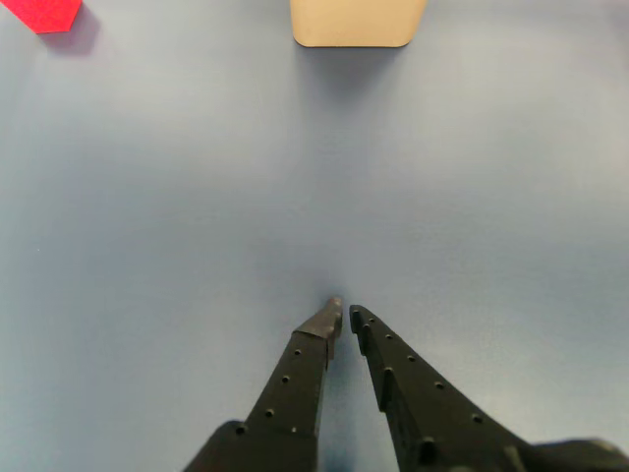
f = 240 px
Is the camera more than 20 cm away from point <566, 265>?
nope
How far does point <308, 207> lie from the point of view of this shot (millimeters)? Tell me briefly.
Seen from the camera, point <308, 207> lies at a depth of 133 mm.
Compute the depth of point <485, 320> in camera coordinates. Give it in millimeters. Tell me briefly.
Point <485, 320> has a depth from the camera of 120 mm.
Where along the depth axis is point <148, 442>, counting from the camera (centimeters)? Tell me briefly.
Measured from the camera, point <148, 442> is 11.7 cm away.
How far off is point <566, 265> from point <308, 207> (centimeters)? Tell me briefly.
Between point <308, 207> and point <566, 265>, the distance is 13.6 cm.
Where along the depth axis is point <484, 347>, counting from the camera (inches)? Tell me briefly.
From where the picture was taken, point <484, 347> is about 4.6 in away.
